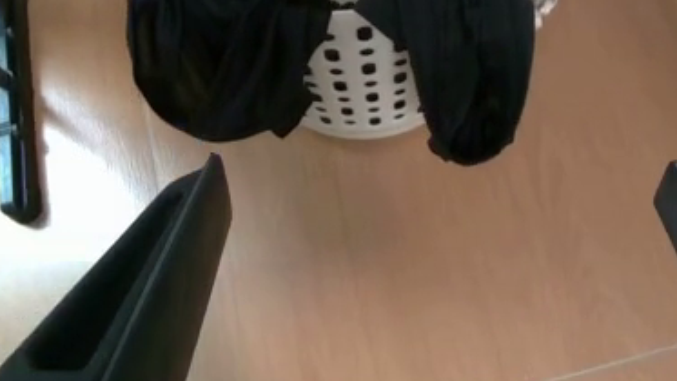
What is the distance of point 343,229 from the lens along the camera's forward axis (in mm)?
711

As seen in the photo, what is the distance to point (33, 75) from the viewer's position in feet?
2.621

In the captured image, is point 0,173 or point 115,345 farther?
point 0,173

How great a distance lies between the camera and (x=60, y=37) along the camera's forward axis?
2.652 feet

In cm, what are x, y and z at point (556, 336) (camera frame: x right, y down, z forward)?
(25.5, 17.0, 65.6)

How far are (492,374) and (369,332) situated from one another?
0.491 ft

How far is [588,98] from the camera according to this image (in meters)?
0.736

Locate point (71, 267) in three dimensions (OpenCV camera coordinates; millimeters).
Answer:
(-313, 92, 727)

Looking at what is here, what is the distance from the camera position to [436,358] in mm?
661

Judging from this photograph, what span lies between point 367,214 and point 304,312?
0.454ft

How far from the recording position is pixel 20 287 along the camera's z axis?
2.364 ft

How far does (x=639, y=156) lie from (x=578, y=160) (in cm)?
8.0

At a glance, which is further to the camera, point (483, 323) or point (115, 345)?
point (483, 323)

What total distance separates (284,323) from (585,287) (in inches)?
14.11

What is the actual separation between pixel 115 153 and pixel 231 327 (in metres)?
0.264

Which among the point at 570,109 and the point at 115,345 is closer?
the point at 115,345

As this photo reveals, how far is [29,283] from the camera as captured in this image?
0.721 metres

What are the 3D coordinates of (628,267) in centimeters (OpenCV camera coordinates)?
(35.1, 9.3, 67.0)

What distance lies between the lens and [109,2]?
2.678 feet

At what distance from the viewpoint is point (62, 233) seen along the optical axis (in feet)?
2.412

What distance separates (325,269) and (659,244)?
1.348 feet
